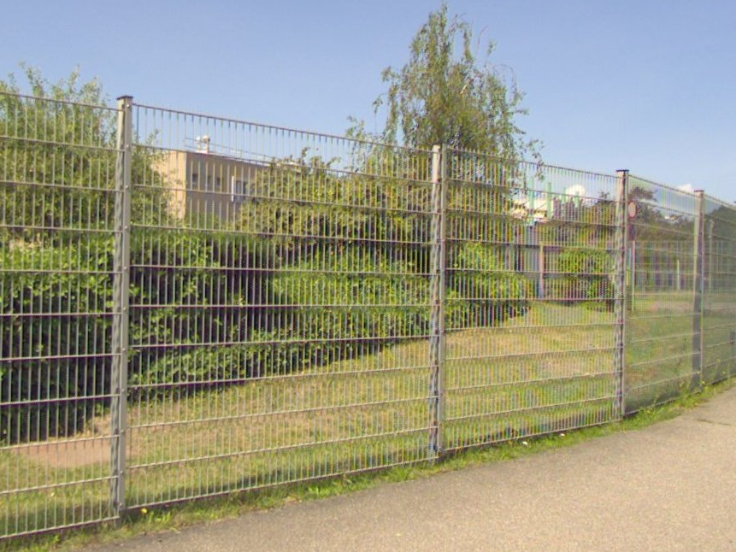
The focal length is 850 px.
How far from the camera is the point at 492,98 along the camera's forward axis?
24778 millimetres

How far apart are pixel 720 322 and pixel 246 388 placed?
19.2 ft

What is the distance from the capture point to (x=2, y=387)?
19.2ft

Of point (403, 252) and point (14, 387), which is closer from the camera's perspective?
point (14, 387)

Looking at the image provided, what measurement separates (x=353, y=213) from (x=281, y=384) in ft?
15.5

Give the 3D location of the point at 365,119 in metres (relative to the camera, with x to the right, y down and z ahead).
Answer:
(-0.16, -4.50, 25.76)

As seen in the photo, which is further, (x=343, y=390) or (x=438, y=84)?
(x=438, y=84)

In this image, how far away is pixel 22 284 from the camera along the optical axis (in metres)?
5.96

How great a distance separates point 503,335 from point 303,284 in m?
3.74

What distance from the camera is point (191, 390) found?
721cm

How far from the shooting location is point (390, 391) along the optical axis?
8090 millimetres

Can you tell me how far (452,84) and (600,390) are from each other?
17383mm

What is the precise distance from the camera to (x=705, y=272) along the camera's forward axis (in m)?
10.0

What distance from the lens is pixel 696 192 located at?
960cm

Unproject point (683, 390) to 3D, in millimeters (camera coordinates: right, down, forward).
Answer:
(3044, 1095, 9371)

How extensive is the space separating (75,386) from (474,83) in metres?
20.6

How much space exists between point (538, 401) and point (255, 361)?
2.60 metres

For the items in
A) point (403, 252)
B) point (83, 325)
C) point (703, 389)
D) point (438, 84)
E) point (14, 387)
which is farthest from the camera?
point (438, 84)

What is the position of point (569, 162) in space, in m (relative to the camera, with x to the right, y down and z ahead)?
(1.53, -0.86, 7.17)

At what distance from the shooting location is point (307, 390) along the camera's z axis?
7657 millimetres

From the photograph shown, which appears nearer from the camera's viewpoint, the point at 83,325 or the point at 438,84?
the point at 83,325

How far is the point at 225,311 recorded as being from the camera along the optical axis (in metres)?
7.99

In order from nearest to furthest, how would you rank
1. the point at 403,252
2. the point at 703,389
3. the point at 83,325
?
the point at 83,325, the point at 703,389, the point at 403,252
